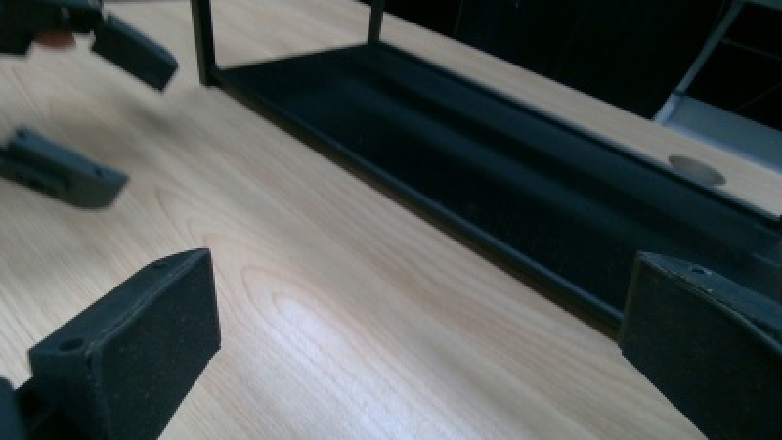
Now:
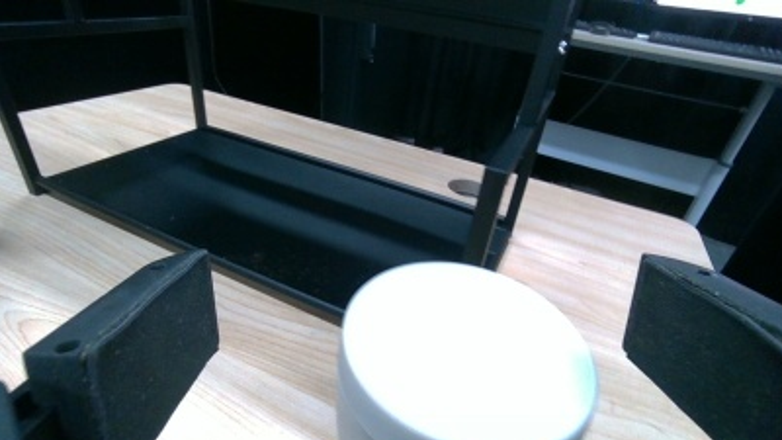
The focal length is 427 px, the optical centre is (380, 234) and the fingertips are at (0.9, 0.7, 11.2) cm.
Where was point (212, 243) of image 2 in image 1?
[414, 179]
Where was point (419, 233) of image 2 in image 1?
[660, 215]
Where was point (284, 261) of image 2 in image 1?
[506, 220]
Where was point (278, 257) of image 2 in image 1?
[497, 214]
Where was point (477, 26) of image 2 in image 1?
out of view
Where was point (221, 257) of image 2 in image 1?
[432, 199]
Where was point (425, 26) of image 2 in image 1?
out of view
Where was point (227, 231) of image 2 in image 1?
[427, 167]
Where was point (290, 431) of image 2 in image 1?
out of view
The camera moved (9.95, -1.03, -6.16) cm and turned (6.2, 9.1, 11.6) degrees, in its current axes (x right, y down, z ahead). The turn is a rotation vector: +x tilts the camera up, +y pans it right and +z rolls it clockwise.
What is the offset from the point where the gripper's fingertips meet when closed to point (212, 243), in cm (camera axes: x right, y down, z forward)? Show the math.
In image 1: (414, 179)
Lens distortion: small
Corrected for the turn = (414, 179) rotated by (-6.2, -9.1, -11.6) degrees = (339, 226)
Disparity in x = 339 - 212 = 127 px
Pixels from centre = 339 - 380 = -41 px
Depth = (focal length · move right - pixels from centre · move ahead) / disparity = (427 · 9.95 - (-41) · (-6.16)) / 127 = (4248.65 - 252.56) / 127 = 3996.09 / 127 = 31.5 cm
Right of the camera = (x - centre x) · depth / focal length = (212 - 380) · 31.5 / 427 = -12.4 cm
Down from the camera = (y - centre y) · depth / focal length = (243 - 234) · 31.5 / 427 = 0.7 cm
From the fingertips = (right, down, depth) - fingertips = (-12.4, 0.7, 31.5) - (0.9, 0.7, 11.2) = (-13.3, 0.0, 20.3) cm
Would the fingertips close on that exact spot? no
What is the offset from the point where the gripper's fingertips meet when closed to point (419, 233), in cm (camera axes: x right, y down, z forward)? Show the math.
In image 1: (660, 215)
Lens distortion: small
Corrected for the turn = (660, 215) rotated by (-6.2, -9.1, -11.6) degrees = (567, 216)
Disparity in x = 567 - 419 = 148 px
Pixels from centre = 567 - 380 = 187 px
Depth = (focal length · move right - pixels from centre · move ahead) / disparity = (427 · 9.95 - 187 · (-6.16)) / 148 = (4248.65 - (-1151.92)) / 148 = 5400.57 / 148 = 36.5 cm
Right of the camera = (x - centre x) · depth / focal length = (419 - 380) · 36.5 / 427 = 3.3 cm
Down from the camera = (y - centre y) · depth / focal length = (233 - 234) · 36.5 / 427 = -0.1 cm
From the fingertips = (right, down, depth) - fingertips = (3.3, -0.1, 36.5) - (0.9, 0.7, 11.2) = (2.4, -0.8, 25.3) cm
Would the fingertips close on that exact spot? no
